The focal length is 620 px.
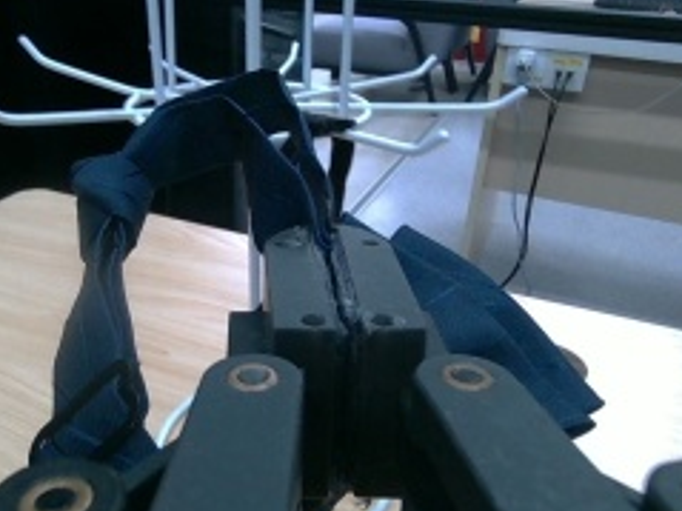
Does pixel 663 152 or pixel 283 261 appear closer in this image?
pixel 283 261

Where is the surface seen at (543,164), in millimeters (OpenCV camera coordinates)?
(468, -214, 1511)

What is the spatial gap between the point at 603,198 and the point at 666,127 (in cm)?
20.0

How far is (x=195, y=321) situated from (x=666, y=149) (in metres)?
1.28

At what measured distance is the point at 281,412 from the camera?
65 mm

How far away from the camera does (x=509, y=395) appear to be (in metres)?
0.07

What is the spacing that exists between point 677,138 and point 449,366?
1519 mm

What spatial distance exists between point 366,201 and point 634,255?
87.1cm

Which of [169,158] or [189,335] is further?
[189,335]

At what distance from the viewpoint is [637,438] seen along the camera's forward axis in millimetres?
395

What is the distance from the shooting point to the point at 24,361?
404 millimetres

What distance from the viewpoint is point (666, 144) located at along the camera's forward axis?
4.632 feet

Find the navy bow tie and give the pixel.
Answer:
(241, 155)

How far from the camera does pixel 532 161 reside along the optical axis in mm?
1518

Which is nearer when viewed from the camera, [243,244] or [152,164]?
[152,164]

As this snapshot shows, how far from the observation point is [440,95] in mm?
3643

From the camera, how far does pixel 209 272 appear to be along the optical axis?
52.2 centimetres

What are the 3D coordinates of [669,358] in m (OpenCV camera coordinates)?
(0.231, 0.073, 0.469)
